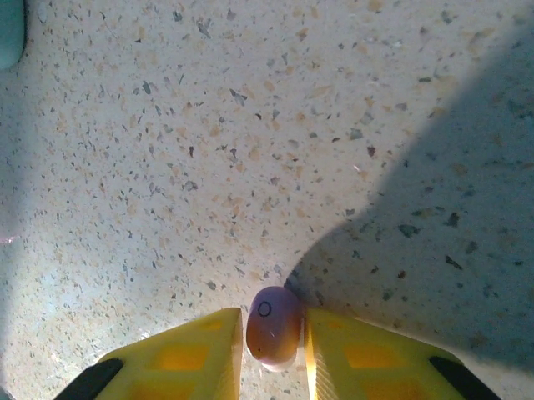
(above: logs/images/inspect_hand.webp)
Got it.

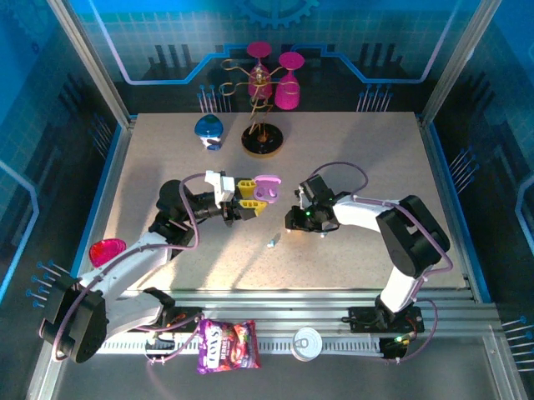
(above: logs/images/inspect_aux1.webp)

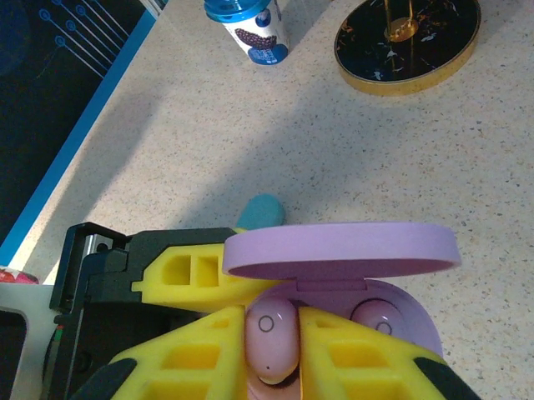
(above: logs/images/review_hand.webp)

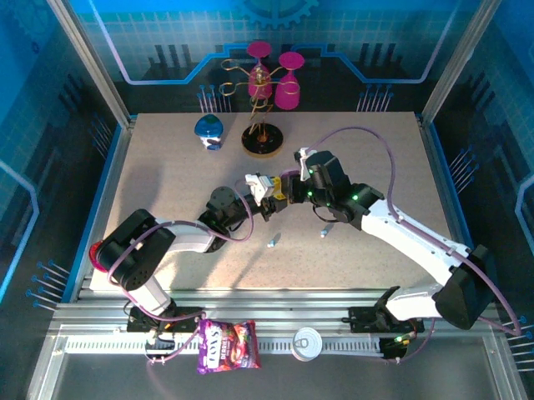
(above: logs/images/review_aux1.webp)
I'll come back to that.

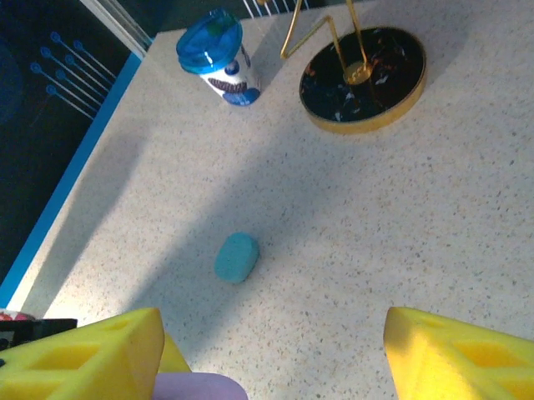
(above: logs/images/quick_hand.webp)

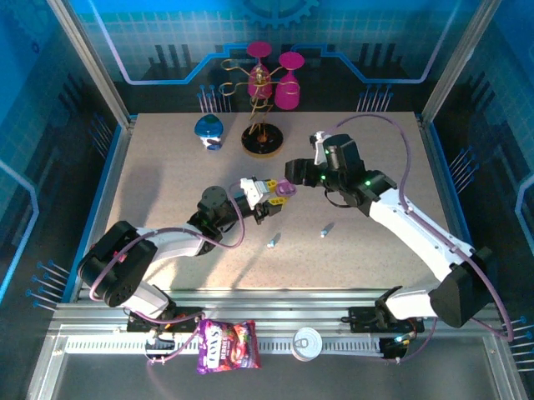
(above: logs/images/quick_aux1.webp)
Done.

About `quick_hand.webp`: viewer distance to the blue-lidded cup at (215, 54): 41.6 cm
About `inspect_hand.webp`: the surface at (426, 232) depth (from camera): 7.7 cm
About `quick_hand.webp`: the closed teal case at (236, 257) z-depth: 36.9 cm
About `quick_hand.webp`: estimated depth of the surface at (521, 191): 29.4 cm
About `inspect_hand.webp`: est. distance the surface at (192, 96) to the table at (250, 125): 2.4 cm
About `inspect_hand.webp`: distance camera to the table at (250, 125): 9.6 cm
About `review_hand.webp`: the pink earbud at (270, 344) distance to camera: 8.1 cm
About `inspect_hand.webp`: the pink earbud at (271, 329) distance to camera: 9.0 cm
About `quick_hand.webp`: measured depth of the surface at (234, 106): 51.2 cm
